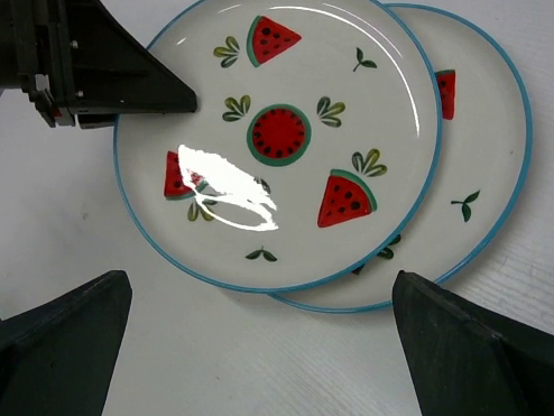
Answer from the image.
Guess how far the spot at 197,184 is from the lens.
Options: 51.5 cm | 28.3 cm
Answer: 28.3 cm
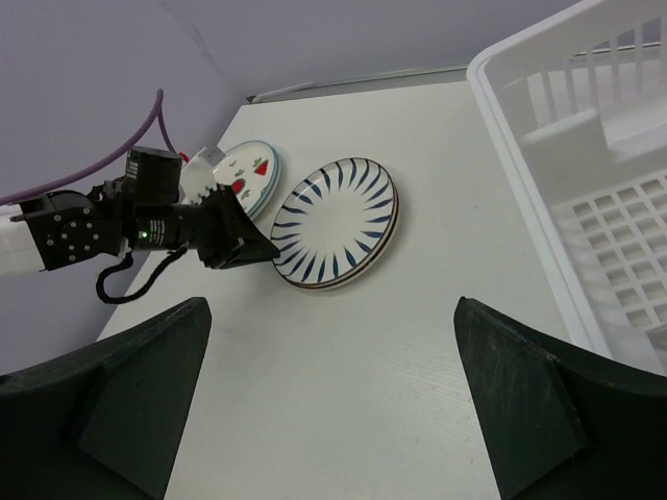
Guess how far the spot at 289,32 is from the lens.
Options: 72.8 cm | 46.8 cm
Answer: 72.8 cm
